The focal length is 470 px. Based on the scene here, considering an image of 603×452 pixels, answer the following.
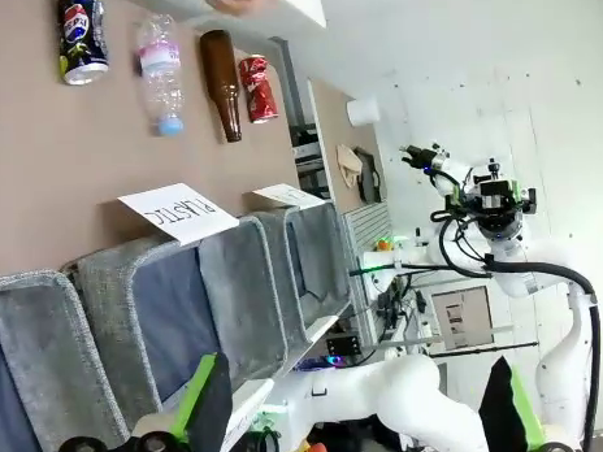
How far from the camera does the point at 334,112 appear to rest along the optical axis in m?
2.119

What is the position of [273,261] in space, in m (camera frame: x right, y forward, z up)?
(-0.043, 0.721, -0.055)

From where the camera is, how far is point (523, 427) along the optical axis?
0.336ft

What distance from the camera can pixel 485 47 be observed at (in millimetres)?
3092

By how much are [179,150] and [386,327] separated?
1750 mm

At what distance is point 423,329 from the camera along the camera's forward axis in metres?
2.723

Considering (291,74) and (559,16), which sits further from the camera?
(291,74)

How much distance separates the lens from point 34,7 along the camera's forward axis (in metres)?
0.433

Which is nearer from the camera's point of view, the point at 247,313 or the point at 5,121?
the point at 5,121

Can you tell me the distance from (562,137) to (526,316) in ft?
4.551

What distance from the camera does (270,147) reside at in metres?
0.981

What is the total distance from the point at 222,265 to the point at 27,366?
0.347 metres

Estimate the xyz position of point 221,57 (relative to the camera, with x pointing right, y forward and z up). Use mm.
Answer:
(-138, 764, 288)

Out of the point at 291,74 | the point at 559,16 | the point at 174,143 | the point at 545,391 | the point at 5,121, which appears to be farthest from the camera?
the point at 291,74

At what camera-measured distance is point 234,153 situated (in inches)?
32.56

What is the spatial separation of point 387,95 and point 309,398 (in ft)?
9.550

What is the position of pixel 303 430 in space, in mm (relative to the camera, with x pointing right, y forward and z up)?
(1, 951, -440)

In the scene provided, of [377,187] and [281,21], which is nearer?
[377,187]

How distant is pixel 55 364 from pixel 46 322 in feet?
0.129

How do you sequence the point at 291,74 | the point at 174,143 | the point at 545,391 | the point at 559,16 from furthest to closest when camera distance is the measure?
the point at 291,74
the point at 559,16
the point at 545,391
the point at 174,143

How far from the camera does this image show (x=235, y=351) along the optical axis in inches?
26.69

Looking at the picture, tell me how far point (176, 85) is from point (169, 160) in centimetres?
10.7

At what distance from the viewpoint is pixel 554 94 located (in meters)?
2.969
